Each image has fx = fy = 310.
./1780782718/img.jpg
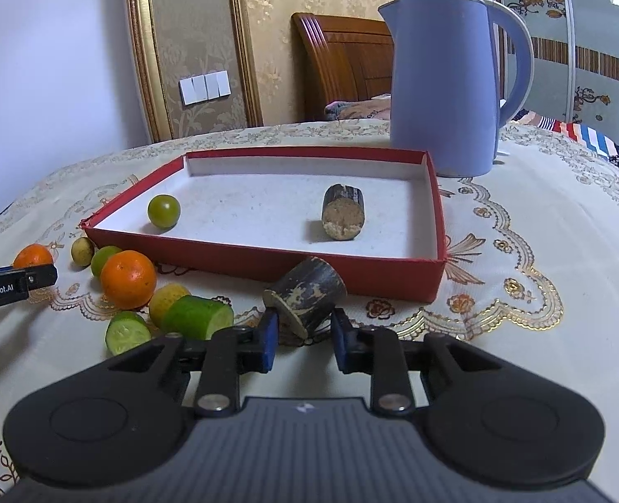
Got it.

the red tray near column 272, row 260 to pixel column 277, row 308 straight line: 2.1 inches
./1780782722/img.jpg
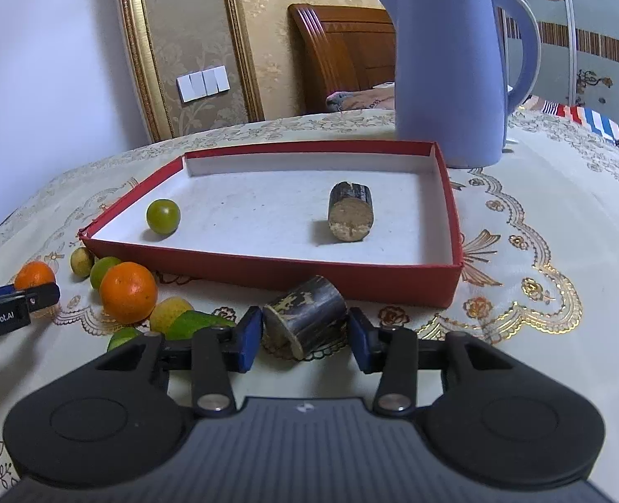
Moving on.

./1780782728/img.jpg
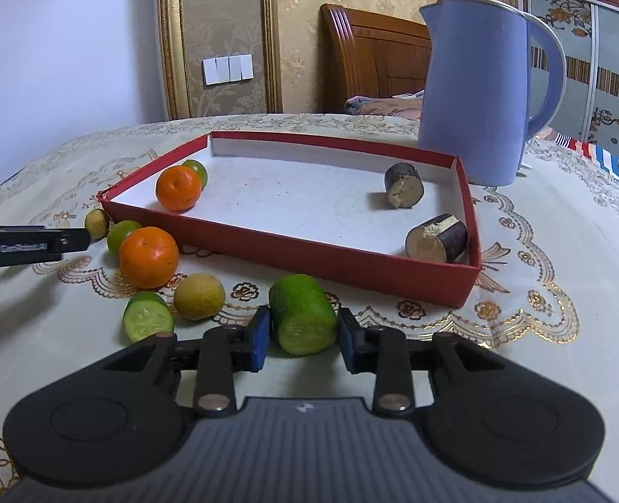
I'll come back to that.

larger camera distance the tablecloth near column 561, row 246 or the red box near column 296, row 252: the tablecloth
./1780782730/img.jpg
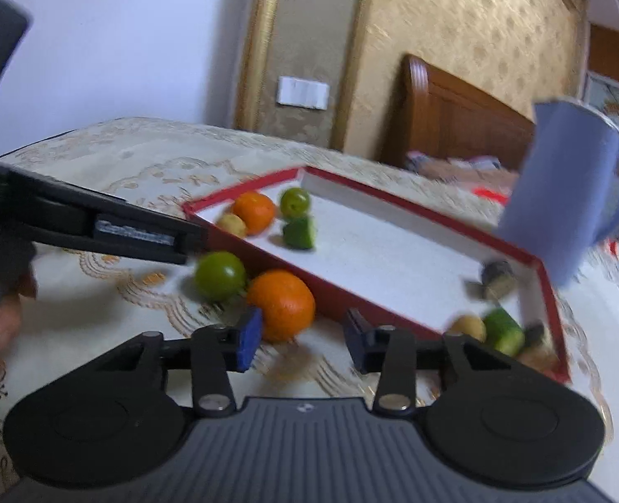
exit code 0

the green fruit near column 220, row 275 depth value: 7.7 inches
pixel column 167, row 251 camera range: 4.9 inches
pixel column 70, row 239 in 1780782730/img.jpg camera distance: 3.2 inches
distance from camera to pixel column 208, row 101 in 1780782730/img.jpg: 34.7 inches
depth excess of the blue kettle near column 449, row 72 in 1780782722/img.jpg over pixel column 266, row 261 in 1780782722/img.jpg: 3.7 inches
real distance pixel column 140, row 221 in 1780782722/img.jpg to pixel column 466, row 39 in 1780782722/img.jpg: 16.3 inches
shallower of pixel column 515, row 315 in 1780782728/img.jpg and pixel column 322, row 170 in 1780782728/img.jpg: pixel column 515, row 315 in 1780782728/img.jpg
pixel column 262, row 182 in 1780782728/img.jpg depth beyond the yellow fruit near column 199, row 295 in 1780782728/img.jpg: 6.2 inches
